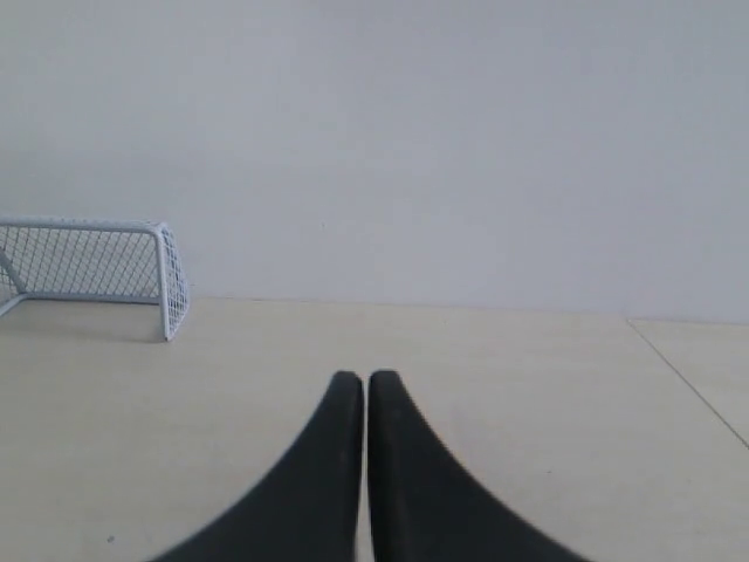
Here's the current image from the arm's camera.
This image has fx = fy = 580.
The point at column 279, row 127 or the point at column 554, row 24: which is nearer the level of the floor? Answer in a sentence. It's the point at column 279, row 127.
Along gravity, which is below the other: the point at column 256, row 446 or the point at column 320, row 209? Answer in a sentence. It's the point at column 256, row 446.
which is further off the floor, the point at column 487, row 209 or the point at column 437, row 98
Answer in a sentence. The point at column 437, row 98 is higher.
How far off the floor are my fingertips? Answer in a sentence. The drop is 239 mm.
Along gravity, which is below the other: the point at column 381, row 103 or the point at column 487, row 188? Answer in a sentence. It's the point at column 487, row 188.
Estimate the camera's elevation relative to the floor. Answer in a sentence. The camera is at 312 mm.
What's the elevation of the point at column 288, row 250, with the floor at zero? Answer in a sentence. Its height is 69 mm.
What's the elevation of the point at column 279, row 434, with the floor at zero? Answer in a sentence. It's 0 mm up.
